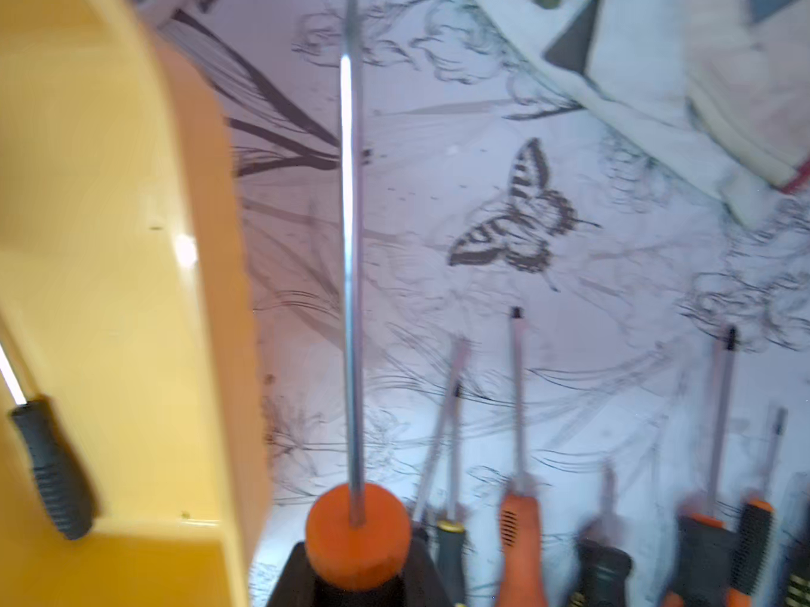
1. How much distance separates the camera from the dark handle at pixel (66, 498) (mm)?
210 mm.
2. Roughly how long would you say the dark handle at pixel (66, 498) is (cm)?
7 cm.
